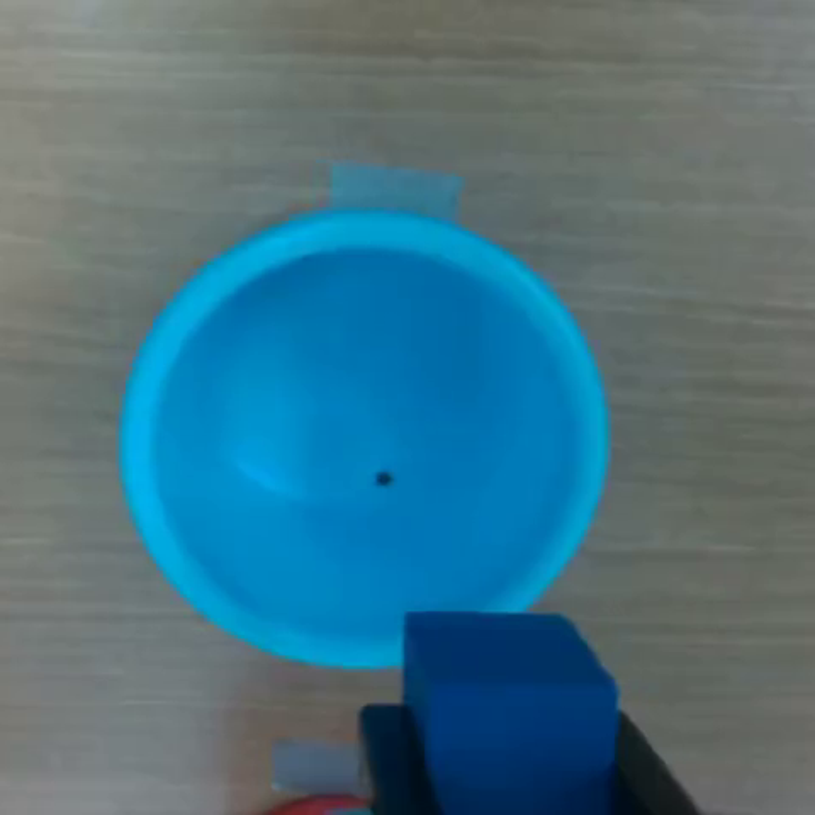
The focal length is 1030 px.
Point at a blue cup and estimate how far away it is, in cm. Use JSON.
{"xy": [365, 432], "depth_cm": 28.6}
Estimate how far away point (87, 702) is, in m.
0.318
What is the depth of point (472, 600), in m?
0.227
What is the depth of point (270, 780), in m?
0.327
